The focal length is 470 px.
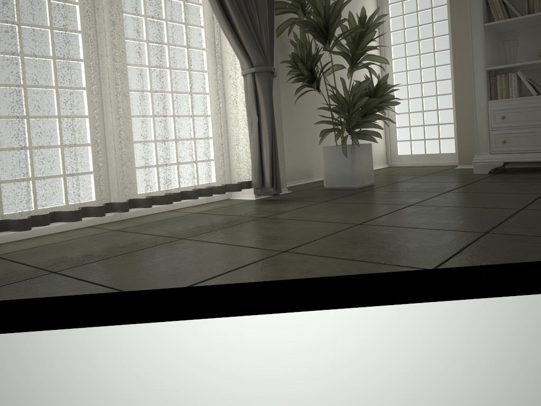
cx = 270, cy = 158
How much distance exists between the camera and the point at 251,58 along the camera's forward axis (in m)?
3.18

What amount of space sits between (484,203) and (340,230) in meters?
1.00

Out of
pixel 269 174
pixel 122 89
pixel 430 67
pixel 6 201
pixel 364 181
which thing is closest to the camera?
pixel 6 201

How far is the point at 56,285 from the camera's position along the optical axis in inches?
61.9

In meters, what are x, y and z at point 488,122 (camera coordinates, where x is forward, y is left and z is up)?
(4.17, -1.95, 0.33)

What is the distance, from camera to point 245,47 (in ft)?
10.3

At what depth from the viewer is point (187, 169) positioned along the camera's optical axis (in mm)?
2972

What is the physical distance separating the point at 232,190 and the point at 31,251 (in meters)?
1.40

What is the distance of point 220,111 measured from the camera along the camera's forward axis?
10.4 ft

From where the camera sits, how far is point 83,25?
8.02 ft

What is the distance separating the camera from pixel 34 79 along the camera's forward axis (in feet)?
7.44

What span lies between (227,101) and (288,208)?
0.88 meters

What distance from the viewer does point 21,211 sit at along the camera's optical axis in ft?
7.09

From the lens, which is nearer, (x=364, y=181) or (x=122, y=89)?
(x=122, y=89)

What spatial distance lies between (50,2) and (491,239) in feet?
7.48

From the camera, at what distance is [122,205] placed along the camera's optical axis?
2578 mm

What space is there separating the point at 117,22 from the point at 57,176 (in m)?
0.94

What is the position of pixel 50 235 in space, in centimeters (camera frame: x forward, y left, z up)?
(257, 121, -42)

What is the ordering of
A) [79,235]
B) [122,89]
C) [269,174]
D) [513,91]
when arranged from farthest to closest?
[513,91]
[269,174]
[122,89]
[79,235]

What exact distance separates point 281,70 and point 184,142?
5.48ft

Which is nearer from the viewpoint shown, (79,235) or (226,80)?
(79,235)

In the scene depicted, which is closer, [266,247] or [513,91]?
[266,247]

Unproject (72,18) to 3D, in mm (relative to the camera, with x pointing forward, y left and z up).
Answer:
(2465, 1048, 740)
